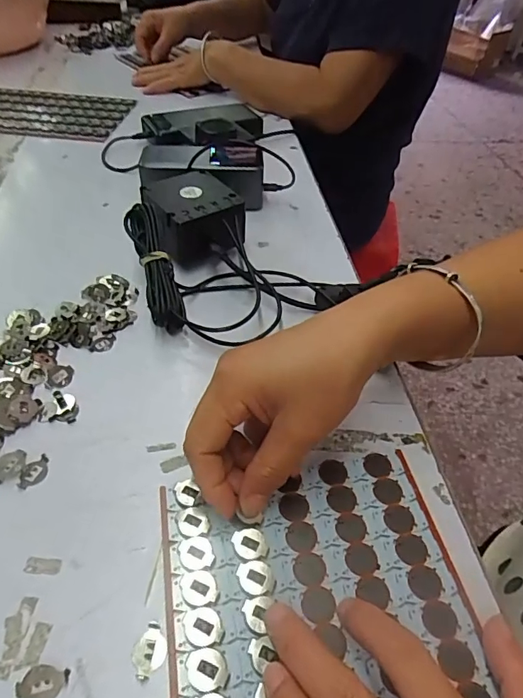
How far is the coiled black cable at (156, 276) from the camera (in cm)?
38.4
